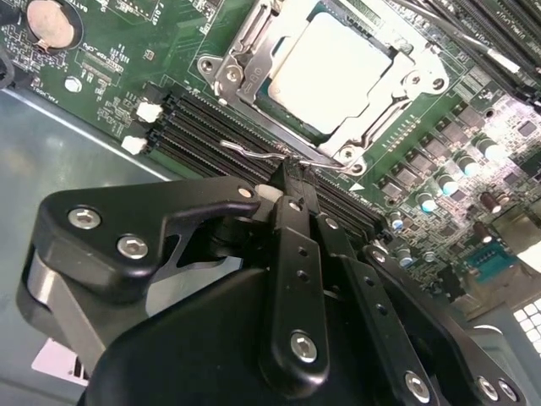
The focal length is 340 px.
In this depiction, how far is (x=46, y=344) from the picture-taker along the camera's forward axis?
102 millimetres

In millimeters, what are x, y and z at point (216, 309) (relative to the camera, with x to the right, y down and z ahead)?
(-11, 23, 70)

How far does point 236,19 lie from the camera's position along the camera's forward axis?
0.480 feet

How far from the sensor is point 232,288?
0.255 ft

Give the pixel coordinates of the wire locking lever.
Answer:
(253,154)

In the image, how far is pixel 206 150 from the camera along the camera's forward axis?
18.0cm

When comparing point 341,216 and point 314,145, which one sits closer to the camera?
point 314,145

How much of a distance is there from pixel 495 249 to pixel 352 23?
161mm

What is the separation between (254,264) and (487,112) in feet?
0.462

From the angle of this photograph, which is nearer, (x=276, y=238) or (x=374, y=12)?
(x=276, y=238)

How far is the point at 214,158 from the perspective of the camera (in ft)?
0.600

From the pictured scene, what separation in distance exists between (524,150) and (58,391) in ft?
0.734

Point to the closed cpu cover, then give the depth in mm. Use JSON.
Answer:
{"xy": [382, 108], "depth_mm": 159}

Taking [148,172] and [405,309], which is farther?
[148,172]

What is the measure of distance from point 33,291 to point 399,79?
154 millimetres

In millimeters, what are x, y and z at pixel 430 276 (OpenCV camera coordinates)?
(111, 51, 228)

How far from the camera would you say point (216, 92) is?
0.520 feet

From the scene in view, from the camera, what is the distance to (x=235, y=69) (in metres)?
0.153

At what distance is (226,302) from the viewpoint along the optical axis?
0.240 ft
